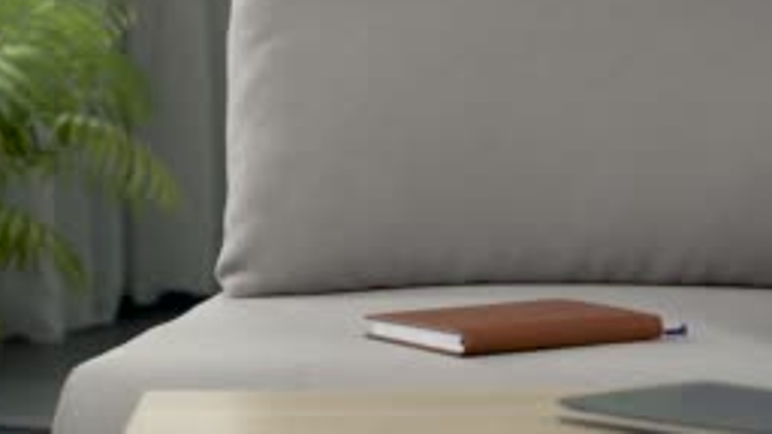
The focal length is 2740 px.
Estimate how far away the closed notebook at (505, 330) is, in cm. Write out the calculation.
Opposite edges: (373, 338), (660, 316)
Real span ≈ 22.5 cm
Apparent span = √((660 − 373)² + (338 − 316)²) = 288 px
Distance = focal length × real span / apparent span = 2740 × 22.5 / 288 = 214.1 cm
